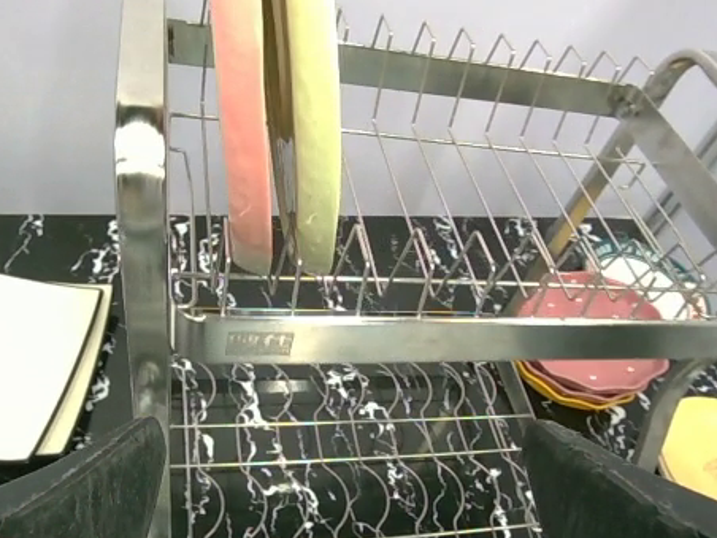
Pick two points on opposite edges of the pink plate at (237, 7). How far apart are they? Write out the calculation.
True size ≈ 1.6 cm
Edge pixels: (221, 122), (265, 120)
Apparent size = sqrt((265 - 221)^2 + (122 - 120)^2) = 44 px
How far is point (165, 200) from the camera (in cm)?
25.9
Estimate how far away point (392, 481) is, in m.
0.643
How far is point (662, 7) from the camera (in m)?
0.729
